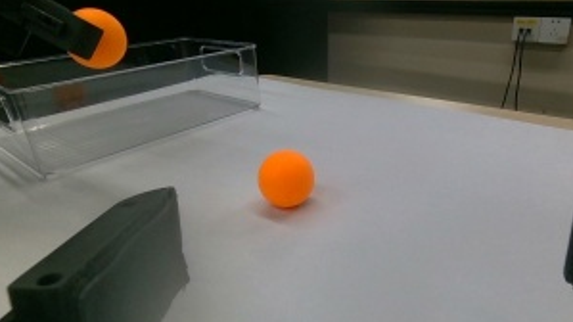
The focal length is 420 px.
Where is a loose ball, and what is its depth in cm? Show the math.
Position in the image: (286, 179)
Endpoints: (257, 180), (315, 180)
Size in pixels = 315 - 257 = 58 px
Physical size ≈ 3.9 cm
Distance from the camera = focal length × physical size / size in pixels = 420 × 3.9 / 58 = 28.2 cm
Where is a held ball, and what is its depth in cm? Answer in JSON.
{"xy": [100, 37], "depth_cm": 26.7}
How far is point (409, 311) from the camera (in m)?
0.203
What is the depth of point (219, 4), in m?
1.005
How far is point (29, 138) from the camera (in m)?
0.336
